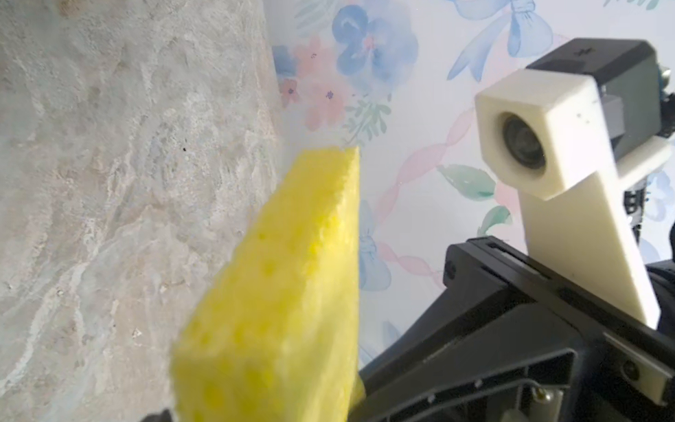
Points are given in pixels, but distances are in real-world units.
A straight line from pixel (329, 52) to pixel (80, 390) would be 0.582 metres long.
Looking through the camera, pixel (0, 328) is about 0.265 metres away.
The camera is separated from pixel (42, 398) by 0.284 metres.
